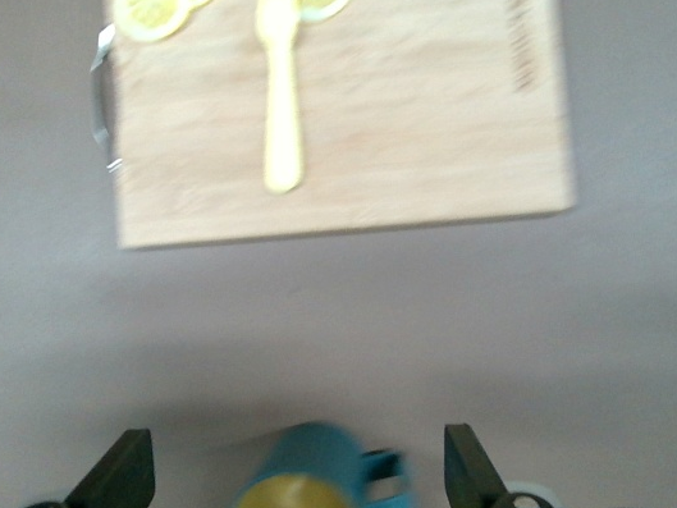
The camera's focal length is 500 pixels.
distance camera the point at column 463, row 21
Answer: 346 mm
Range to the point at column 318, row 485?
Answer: 353 mm
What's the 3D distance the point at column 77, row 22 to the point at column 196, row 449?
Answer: 356 mm
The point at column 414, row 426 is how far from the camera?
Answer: 361 mm
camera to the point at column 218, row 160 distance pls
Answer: 366 mm
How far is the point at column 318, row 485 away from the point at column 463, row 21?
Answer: 345 mm
